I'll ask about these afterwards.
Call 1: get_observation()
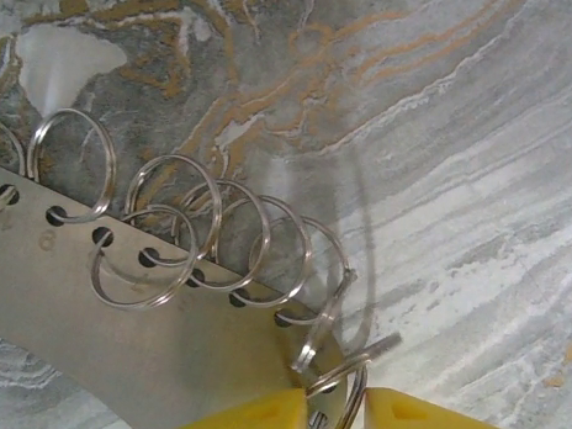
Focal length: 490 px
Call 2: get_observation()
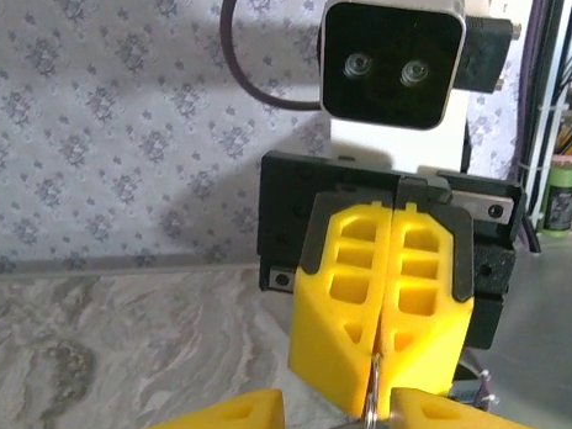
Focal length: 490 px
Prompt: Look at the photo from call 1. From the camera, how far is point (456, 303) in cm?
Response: 10.4 cm

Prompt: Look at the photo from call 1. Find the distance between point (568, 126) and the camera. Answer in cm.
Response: 10.2 cm

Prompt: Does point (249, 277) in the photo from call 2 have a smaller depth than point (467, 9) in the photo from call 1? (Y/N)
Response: N

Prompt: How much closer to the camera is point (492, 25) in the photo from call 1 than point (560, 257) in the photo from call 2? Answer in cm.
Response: 56.7 cm

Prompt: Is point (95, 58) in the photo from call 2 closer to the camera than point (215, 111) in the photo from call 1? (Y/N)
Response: N

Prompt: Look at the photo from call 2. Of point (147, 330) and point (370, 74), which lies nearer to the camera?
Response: point (370, 74)

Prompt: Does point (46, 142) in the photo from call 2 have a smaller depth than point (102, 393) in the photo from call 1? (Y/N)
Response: N

